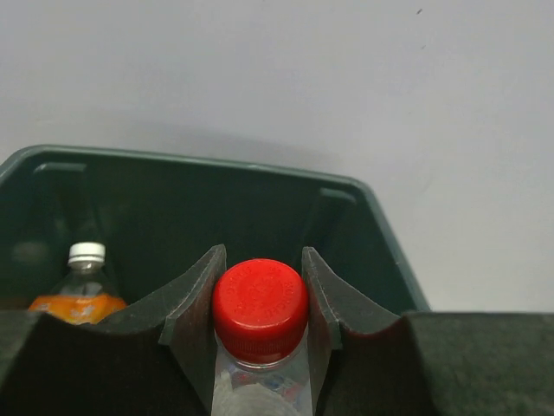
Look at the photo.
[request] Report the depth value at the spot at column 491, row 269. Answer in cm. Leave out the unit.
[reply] 48.6
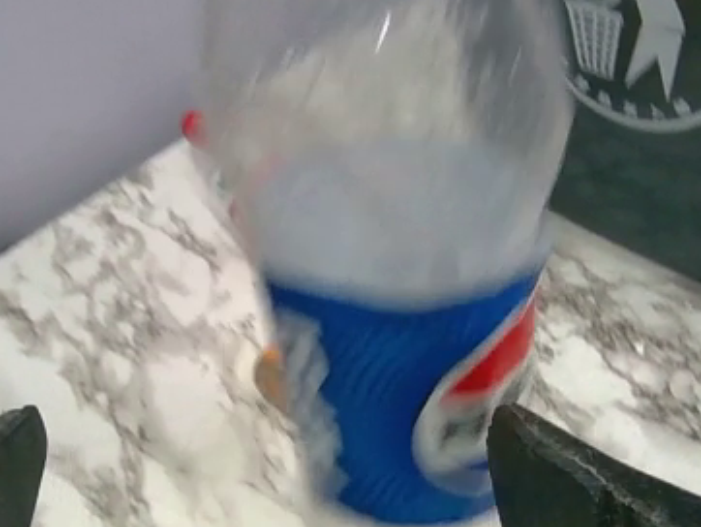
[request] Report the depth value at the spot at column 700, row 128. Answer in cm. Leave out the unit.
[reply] 42.5
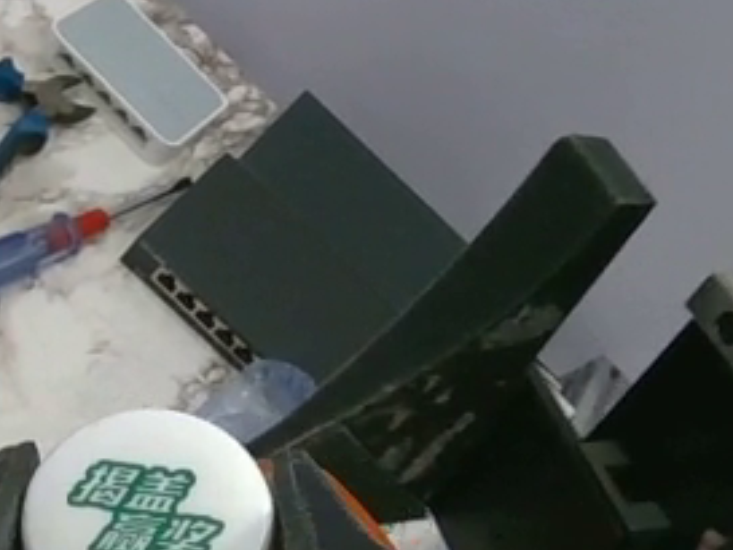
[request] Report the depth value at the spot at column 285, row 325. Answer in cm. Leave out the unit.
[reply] 59.1
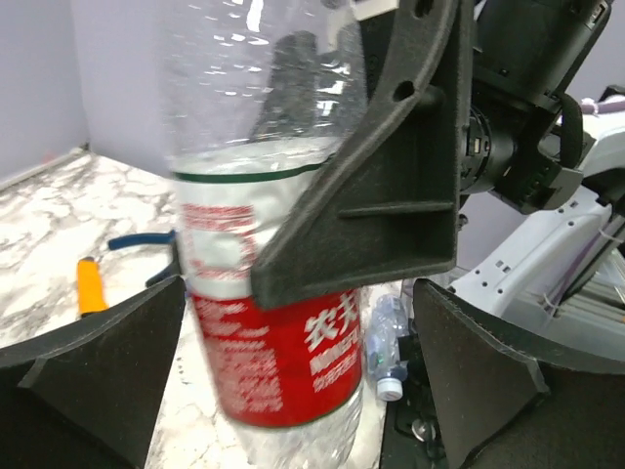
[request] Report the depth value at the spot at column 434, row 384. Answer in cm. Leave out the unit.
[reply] 12.6
